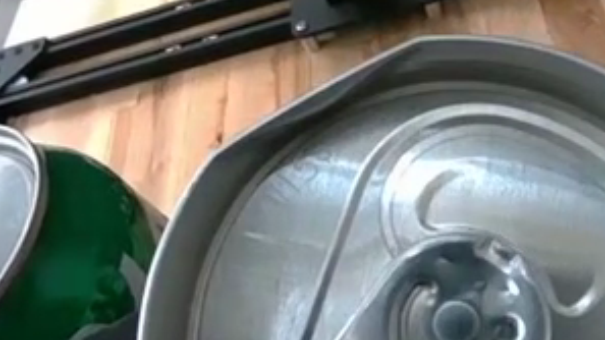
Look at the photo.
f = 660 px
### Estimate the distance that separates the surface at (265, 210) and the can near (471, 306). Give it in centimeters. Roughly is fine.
3

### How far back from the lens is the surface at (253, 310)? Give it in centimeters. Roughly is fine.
8

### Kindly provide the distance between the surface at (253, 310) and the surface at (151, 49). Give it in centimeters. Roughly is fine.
58

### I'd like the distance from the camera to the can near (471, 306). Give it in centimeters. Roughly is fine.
7

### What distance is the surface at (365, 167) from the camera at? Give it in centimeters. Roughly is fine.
8

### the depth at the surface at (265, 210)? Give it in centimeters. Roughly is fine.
8

